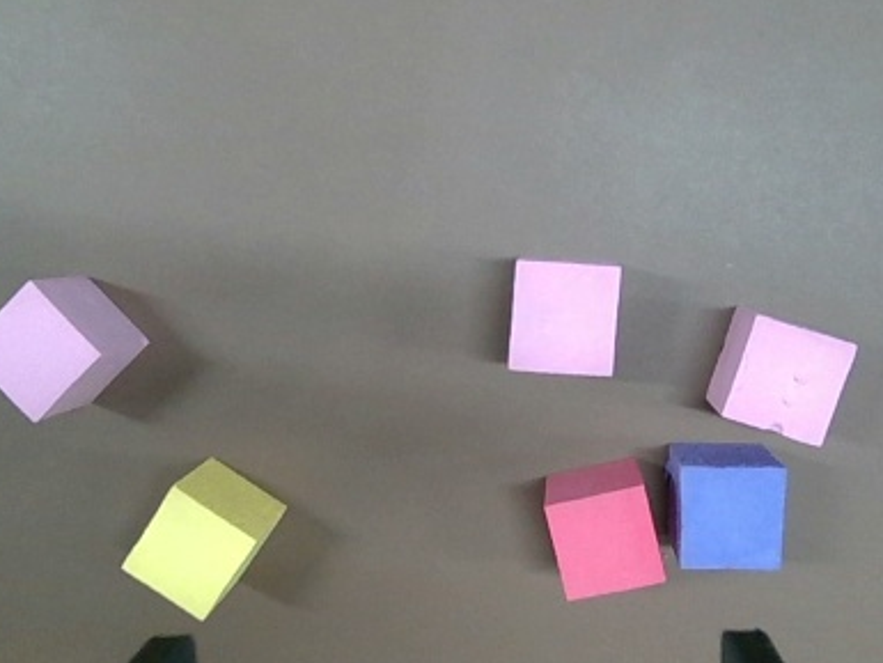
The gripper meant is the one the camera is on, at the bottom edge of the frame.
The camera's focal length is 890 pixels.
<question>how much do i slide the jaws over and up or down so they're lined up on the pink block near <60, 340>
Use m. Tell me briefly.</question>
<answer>0.250 m to the left and 0.008 m up, roughly.</answer>
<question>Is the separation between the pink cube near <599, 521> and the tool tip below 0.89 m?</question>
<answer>yes</answer>
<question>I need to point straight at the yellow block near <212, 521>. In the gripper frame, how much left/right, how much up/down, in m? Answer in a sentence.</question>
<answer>The gripper should go 0.167 m to the left and 0.099 m down.</answer>
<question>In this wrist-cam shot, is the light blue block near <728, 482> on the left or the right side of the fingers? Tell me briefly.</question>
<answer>Right!</answer>
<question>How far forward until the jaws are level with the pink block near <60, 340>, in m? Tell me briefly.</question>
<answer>0.348 m ahead.</answer>
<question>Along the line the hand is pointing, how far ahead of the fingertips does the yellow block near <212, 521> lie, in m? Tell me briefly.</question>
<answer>Around 0.348 m forward.</answer>
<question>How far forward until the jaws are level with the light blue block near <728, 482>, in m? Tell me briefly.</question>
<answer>0.335 m ahead.</answer>
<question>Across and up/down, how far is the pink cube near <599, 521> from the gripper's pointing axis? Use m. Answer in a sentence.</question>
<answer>The gripper should go 0.059 m to the right and 0.096 m down.</answer>
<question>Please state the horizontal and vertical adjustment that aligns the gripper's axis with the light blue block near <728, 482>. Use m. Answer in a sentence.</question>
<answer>The gripper should go 0.132 m to the right and 0.072 m down.</answer>
